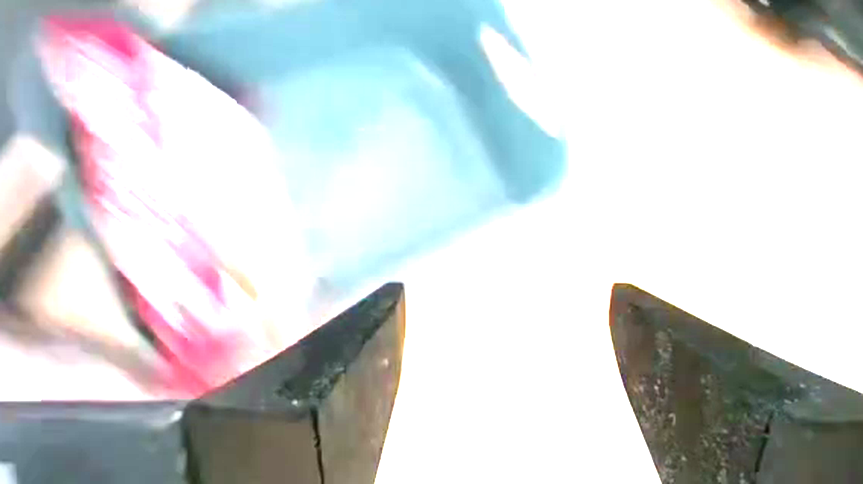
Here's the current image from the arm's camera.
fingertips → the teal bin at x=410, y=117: 21.3 centimeters.
